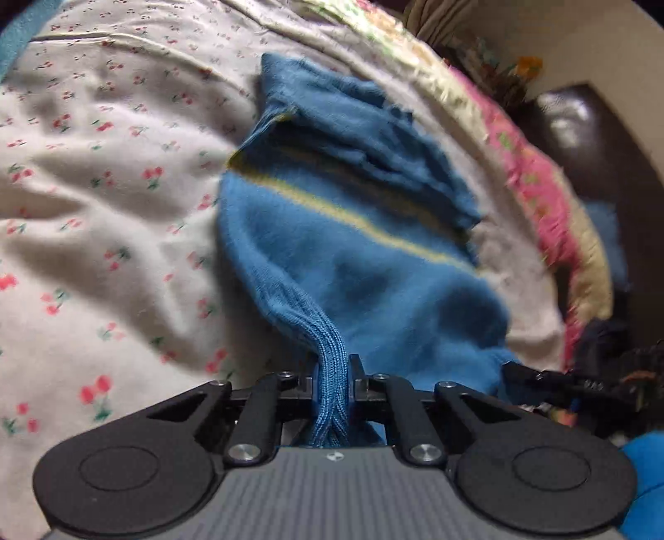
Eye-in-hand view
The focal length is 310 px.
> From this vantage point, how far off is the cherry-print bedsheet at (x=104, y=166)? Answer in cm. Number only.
14.0
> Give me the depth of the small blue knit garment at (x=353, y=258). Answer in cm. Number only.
23.6
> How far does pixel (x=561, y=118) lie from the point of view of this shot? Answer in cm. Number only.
102.5
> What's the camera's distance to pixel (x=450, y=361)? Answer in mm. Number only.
263
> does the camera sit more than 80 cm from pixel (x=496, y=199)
No
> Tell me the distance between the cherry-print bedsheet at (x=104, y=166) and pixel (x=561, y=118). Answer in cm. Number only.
169.9
